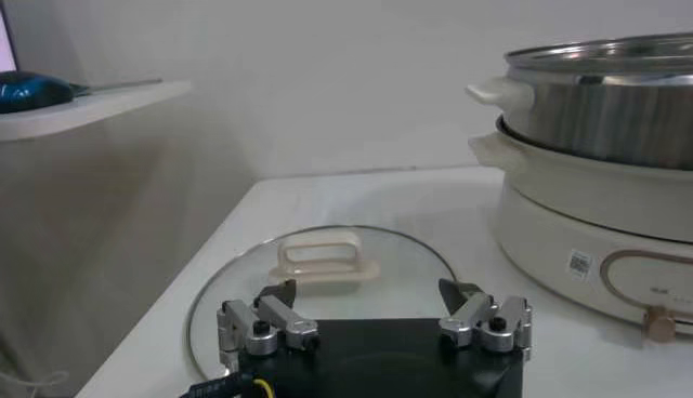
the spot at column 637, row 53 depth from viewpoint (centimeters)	42.6
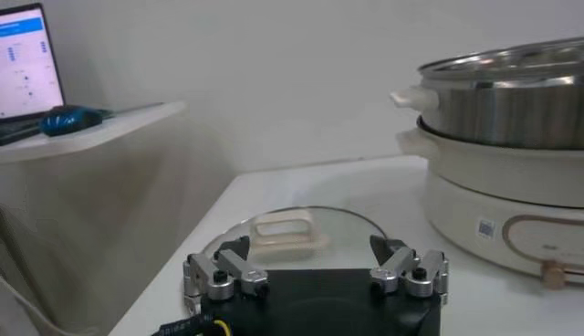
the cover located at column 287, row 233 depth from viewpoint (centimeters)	40.1
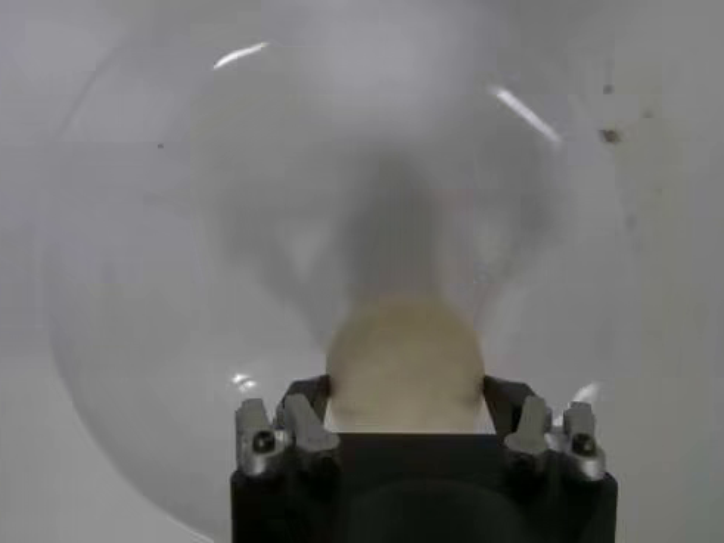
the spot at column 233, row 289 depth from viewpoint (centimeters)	27.1
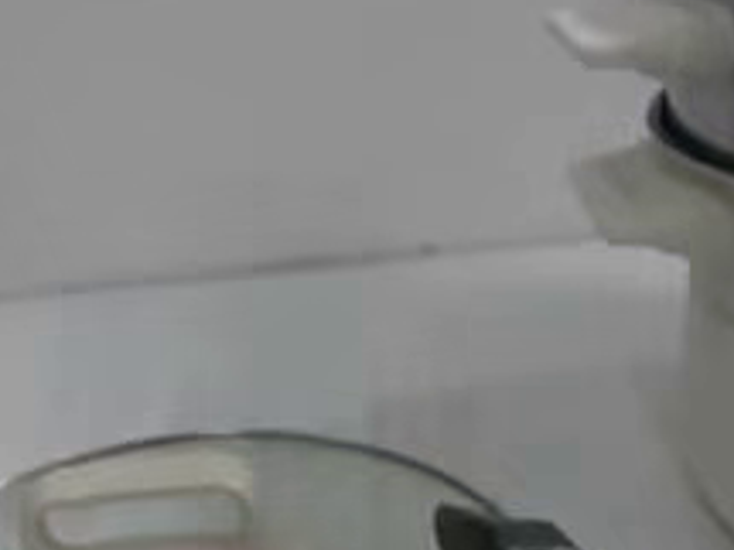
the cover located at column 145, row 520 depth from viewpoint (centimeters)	38.9
